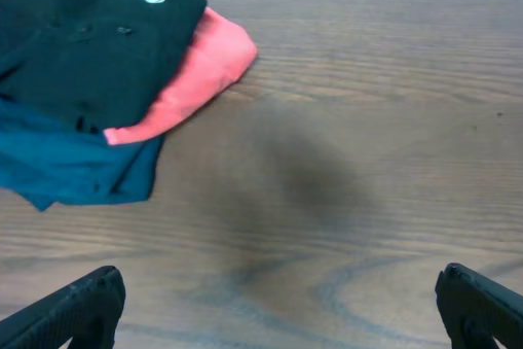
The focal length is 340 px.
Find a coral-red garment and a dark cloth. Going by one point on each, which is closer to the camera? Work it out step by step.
Coral-red garment: at (221, 54), depth ~ 37.4 cm
Dark cloth: at (66, 46), depth ~ 30.3 cm
Depths: 30.3 < 37.4
Closer: dark cloth
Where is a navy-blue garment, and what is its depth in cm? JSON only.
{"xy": [17, 152], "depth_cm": 31.1}
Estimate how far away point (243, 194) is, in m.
0.343
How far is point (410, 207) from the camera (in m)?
0.335
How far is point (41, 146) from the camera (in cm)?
31.4
